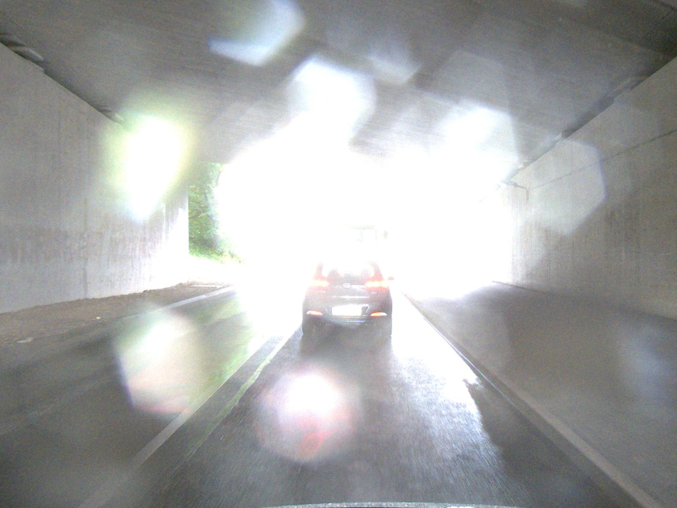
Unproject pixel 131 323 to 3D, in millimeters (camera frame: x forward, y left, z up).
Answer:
(14790, 4416, -1418)

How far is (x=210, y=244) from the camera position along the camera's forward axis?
4047 centimetres

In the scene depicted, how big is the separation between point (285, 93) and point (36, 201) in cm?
698

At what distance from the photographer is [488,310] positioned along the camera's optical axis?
1660 cm

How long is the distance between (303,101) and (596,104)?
8305mm

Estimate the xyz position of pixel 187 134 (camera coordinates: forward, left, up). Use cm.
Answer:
(2430, 531, 400)

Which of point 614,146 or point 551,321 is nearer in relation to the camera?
point 551,321

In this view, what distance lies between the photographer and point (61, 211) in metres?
17.2

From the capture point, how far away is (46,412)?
6.71m

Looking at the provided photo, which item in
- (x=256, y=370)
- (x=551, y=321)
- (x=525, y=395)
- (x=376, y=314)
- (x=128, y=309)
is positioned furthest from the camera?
(x=128, y=309)

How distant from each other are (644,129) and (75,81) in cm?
1432

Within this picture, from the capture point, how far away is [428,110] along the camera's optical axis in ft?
66.3

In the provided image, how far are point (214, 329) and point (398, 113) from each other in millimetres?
9645

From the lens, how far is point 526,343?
10.6 meters

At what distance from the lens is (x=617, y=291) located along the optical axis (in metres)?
17.2

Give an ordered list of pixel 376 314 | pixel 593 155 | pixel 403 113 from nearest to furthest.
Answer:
pixel 376 314 < pixel 593 155 < pixel 403 113

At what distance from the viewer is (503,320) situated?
1427cm

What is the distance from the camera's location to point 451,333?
12.5 meters

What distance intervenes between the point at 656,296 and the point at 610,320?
2.00m

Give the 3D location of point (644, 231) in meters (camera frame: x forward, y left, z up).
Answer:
(15.63, -7.11, 0.49)

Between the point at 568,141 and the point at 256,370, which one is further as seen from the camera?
the point at 568,141

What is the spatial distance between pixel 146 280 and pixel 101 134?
581cm

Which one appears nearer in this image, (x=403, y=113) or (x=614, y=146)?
(x=614, y=146)
